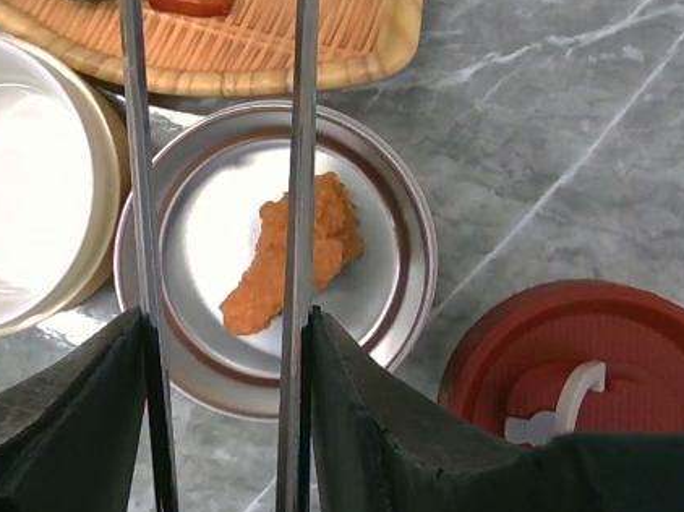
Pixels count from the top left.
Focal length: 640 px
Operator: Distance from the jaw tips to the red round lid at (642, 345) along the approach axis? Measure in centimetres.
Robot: about 4.7 cm
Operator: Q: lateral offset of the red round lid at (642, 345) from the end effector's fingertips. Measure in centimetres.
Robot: right: 15.8 cm
